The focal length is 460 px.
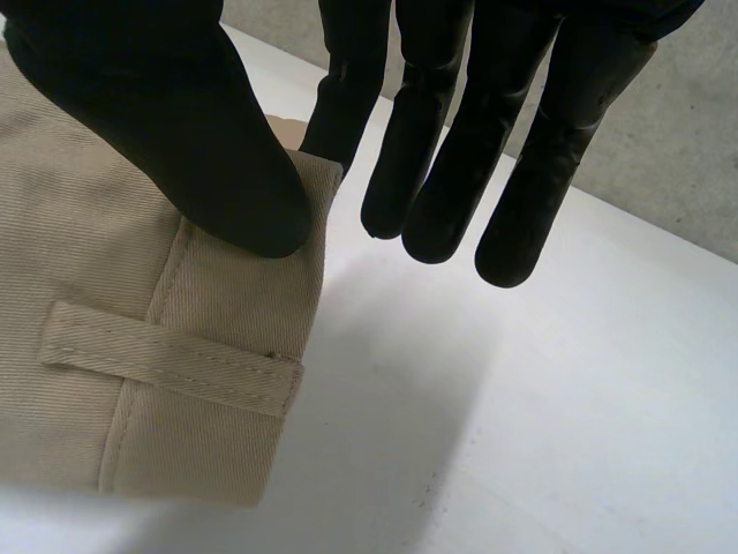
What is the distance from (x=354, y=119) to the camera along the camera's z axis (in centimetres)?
14.6

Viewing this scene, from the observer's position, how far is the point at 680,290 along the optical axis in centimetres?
40.8

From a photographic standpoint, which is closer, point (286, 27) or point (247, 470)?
point (247, 470)

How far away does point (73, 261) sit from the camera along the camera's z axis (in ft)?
0.369

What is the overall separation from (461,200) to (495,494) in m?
0.114

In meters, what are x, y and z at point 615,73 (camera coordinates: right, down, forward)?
(0.053, -0.043, 0.096)

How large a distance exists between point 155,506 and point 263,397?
0.167 ft

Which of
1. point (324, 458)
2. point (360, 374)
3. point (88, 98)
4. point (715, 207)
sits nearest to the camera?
point (88, 98)

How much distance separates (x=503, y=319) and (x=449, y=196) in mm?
167

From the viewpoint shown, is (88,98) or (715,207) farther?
(715,207)

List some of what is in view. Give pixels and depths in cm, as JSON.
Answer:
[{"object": "table", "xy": [518, 438], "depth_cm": 19.4}]

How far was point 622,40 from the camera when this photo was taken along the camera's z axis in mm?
90

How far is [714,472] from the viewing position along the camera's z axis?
0.217 metres

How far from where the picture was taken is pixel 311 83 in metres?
0.622

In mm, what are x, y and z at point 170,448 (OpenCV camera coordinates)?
(-49, 44, 114)

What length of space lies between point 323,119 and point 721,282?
505mm

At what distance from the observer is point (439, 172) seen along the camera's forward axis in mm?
122

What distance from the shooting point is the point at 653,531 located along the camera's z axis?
17.6 cm
